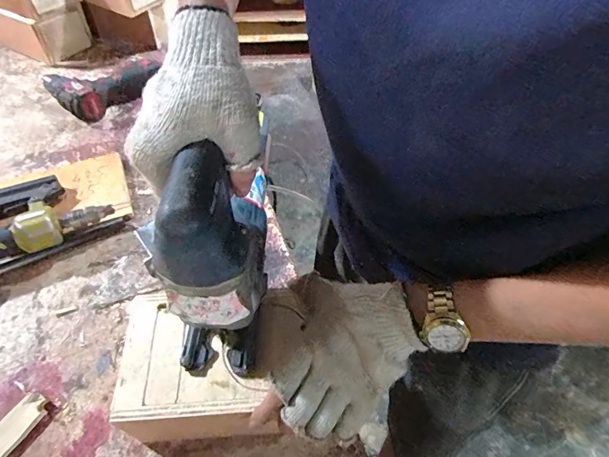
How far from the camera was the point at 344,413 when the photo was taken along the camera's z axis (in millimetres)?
329

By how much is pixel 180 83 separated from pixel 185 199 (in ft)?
0.267

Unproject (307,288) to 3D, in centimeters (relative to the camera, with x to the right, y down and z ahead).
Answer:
(0.3, 6.0, 39.2)

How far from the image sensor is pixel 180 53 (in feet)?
0.840

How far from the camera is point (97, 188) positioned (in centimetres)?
59.2

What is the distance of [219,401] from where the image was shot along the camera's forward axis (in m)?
0.340

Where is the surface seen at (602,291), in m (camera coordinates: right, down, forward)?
(0.201, 0.043, 0.271)

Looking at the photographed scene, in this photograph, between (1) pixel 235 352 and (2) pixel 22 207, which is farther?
(2) pixel 22 207

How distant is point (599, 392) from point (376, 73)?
1.296 m

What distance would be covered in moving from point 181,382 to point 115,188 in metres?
0.364

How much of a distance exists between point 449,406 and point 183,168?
398mm

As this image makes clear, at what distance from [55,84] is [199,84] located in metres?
0.619

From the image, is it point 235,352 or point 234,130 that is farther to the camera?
point 235,352

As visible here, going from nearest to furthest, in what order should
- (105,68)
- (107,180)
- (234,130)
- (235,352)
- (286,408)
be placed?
(234,130) < (286,408) < (235,352) < (107,180) < (105,68)

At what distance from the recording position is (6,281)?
500mm

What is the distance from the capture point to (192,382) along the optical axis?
1.139 ft

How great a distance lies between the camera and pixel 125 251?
1.757ft

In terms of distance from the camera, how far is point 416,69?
0.684 feet

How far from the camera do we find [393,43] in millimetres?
210

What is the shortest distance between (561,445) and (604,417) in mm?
154

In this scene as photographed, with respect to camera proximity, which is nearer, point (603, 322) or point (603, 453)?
point (603, 322)

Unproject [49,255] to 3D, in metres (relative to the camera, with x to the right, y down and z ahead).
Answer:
(-0.343, 0.036, 0.518)

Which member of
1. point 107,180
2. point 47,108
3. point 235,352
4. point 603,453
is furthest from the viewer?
point 603,453
